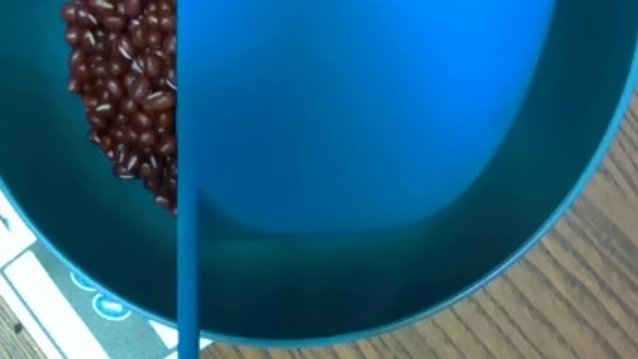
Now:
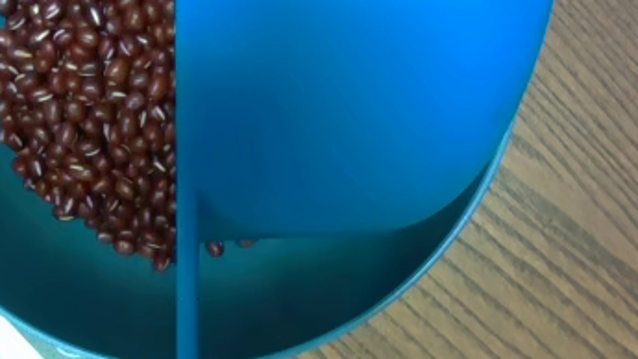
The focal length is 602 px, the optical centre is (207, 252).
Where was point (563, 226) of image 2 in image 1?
[620, 247]
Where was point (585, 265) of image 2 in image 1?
[637, 289]
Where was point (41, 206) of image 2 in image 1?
[102, 161]
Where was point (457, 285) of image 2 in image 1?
[504, 294]
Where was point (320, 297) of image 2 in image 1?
[382, 285]
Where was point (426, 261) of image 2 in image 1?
[505, 259]
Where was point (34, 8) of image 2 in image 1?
out of view
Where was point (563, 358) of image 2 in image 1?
out of view
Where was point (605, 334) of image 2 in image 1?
out of view
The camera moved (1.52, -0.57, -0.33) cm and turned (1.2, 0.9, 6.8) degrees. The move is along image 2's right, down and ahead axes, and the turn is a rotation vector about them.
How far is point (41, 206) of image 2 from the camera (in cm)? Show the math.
Match in image 1: (102, 161)
Lens distortion: small
With the camera's turn undone = (102, 161) rotated by (-1.2, -0.9, -6.8) degrees = (83, 187)
Parallax in x = 83 - 41 = 42 px
Pixels from centre = 83 - 207 = -124 px
Depth = (focal length × move right - pixels from centre × move ahead) / parallax = (602 × 1.52 - (-124) × (-0.33)) / 42 = (915.04 - 40.92) / 42 = 874.12 / 42 = 20.8 cm
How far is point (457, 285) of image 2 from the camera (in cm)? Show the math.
Match in image 1: (504, 294)
Lens distortion: small
With the camera's turn undone = (504, 294) rotated by (-1.2, -0.9, -6.8) degrees = (496, 272)
Parallax in x = 496 - 457 = 39 px
Pixels from centre = 496 - 207 = 289 px
Depth = (focal length × move right - pixels from centre × move ahead) / parallax = (602 × 1.52 - 289 × (-0.33)) / 39 = (915.04 - (-95.37)) / 39 = 1010.41 / 39 = 25.9 cm
